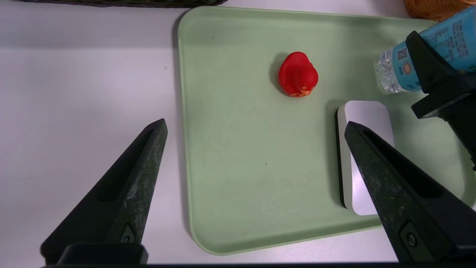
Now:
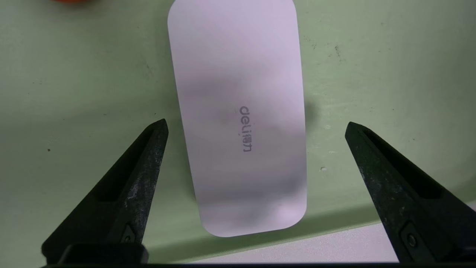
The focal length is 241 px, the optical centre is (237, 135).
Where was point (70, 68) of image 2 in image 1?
[285, 124]
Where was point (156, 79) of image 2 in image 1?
[321, 134]
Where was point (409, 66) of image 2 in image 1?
[423, 141]
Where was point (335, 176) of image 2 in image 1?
hidden
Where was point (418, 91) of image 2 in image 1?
[429, 153]
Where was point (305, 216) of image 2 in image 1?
hidden
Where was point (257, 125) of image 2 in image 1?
hidden
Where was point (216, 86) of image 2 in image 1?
hidden
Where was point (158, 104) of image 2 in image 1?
[320, 145]
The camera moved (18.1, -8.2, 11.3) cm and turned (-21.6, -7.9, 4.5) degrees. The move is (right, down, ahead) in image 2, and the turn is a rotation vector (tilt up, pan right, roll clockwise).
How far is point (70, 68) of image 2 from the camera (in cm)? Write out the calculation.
In image 1: (285, 124)
Lens distortion: small
Corrected for the turn = (285, 124) rotated by (21.6, 7.9, -4.5) degrees = (323, 18)
Parallax in x = 323 - 70 = 253 px
Pixels from centre = 323 - 237 = 86 px
Depth = (focal length × move right - pixels from centre × move ahead) / parallax = (241 × 18.1 - 86 × 11.3) / 253 = (4362.1 - 971.8) / 253 = 3390.3 / 253 = 13.4 cm
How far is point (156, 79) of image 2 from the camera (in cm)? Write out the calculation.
In image 1: (321, 134)
Lens distortion: small
Corrected for the turn = (321, 134) rotated by (21.6, 7.9, -4.5) degrees = (366, 26)
Parallax in x = 366 - 156 = 210 px
Pixels from centre = 366 - 237 = 129 px
Depth = (focal length × move right - pixels from centre × move ahead) / parallax = (241 × 18.1 - 129 × 11.3) / 210 = (4362.1 - 1457.7) / 210 = 2904.4 / 210 = 13.8 cm
